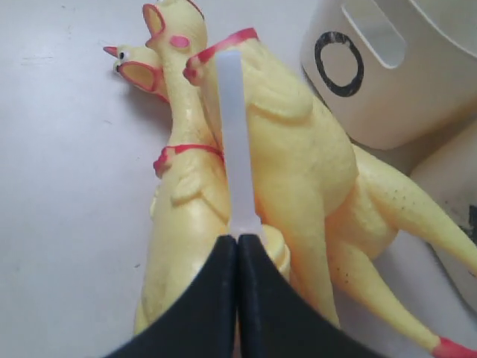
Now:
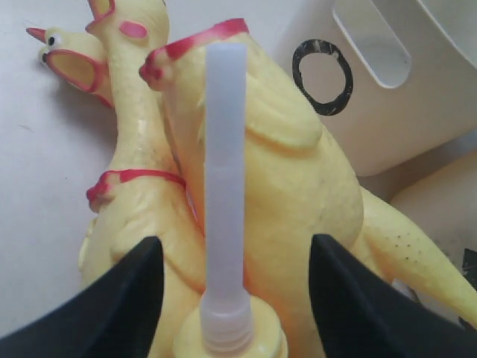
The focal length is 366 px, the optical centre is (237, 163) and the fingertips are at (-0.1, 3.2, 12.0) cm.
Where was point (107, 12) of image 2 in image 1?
[160, 30]
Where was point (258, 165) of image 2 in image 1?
[264, 132]
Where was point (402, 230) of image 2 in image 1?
[399, 186]
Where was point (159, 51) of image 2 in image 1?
[194, 57]
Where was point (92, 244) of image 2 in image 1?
[158, 199]
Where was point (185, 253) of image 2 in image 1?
[221, 200]
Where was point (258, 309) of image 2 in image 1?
[268, 230]
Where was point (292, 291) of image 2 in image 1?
[293, 220]
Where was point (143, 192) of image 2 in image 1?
[191, 159]
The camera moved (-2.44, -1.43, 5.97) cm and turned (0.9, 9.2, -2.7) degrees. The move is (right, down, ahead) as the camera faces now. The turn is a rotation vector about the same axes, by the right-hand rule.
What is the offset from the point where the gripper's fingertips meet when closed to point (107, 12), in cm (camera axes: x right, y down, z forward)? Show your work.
In image 1: (160, 30)
Lens distortion: small, but there's too little parallax to triangulate reliably
Depth ≈ 21.4 cm
Right of the camera ≈ -7.5 cm
Down from the camera ≈ -8.7 cm
From the fingertips = (right, down, depth) - fingertips = (-7.5, -8.7, 21.4) - (-0.1, 3.2, 12.0) = (-7.4, -11.9, 9.4) cm
Would closing now pinch that exact spot? no
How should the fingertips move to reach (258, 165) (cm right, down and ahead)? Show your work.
In image 1: (264, 132)
Lens distortion: small
Without the rotation = (264, 132) rotated by (-0.9, -9.2, 2.7) degrees = (206, 138)
Parallax in x = 206 - 258 = -52 px
Pixels from centre = 206 - 237 = -31 px
Depth = (focal length × move right - pixels from centre × move ahead) / parallax = (366 × (-2.44) - (-31) × 5.97) / (-52) = (-893.04 - (-185.07)) / (-52) = -707.97 / (-52) = 13.6 cm
Right of the camera = (x - centre x) × depth / focal length = (258 - 237) × 13.6 / 366 = 0.8 cm
Down from the camera = (y - centre y) × depth / focal length = (165 - 163) × 13.6 / 366 = 0.1 cm
From the fingertips = (right, down, depth) - fingertips = (0.8, 0.1, 13.6) - (-0.1, 3.2, 12.0) = (0.9, -3.1, 1.6) cm
Would closing now pinch that exact spot? no
